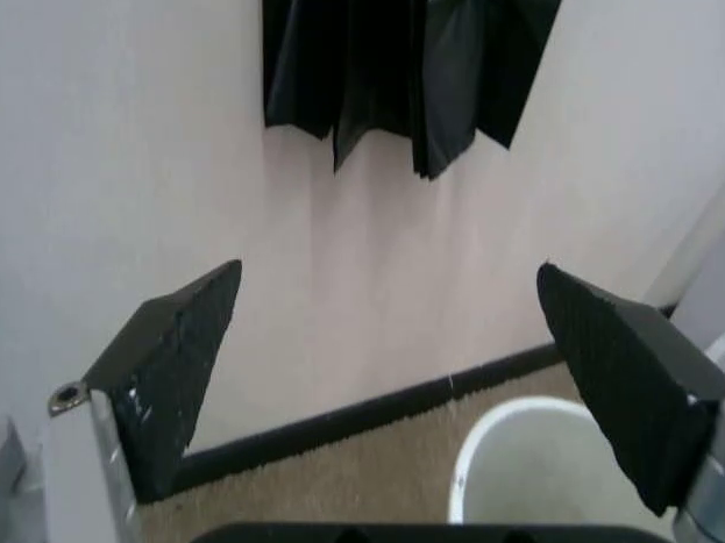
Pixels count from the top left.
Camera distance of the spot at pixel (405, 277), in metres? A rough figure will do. It's about 0.54 metres away.
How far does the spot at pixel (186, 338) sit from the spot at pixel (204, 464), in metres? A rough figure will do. Estimated: 0.51 metres.
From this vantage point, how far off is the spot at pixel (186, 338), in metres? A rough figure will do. The spot at pixel (186, 338) sits about 0.09 metres away.
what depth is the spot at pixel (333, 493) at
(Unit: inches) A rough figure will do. The camera is 23 inches from the spot at pixel (333, 493).
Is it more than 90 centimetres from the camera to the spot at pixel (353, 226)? no
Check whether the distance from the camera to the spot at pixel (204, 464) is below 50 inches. yes
